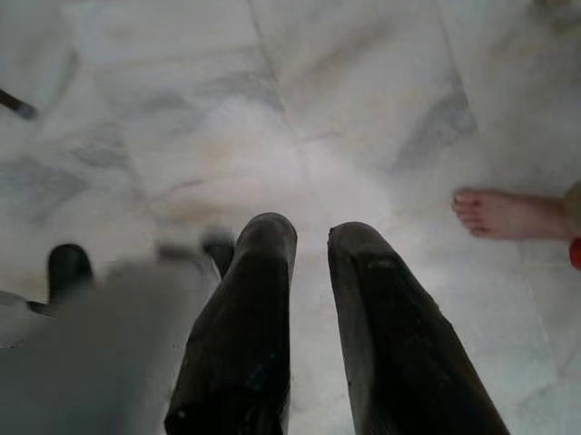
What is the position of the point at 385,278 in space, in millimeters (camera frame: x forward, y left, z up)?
(65, -17, -12)

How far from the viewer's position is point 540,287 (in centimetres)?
68.3

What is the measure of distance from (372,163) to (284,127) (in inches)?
6.71

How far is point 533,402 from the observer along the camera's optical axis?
70.0cm

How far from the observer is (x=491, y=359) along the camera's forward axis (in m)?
0.69

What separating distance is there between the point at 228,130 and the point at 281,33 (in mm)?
197

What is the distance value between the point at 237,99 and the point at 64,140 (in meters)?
0.30

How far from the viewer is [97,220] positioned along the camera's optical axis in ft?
2.10

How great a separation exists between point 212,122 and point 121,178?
7.33 inches

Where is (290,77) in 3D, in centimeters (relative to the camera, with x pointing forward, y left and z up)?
(65.1, -0.6, 23.9)

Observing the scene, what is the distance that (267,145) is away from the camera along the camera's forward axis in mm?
650

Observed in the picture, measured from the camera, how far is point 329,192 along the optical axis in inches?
25.88

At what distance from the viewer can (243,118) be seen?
2.125ft

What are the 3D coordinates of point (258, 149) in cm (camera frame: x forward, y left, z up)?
(65.0, 5.2, 11.1)

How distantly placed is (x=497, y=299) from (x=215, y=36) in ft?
2.30

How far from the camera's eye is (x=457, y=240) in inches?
26.47

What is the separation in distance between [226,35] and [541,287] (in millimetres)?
739

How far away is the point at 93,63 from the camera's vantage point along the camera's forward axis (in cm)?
63.6
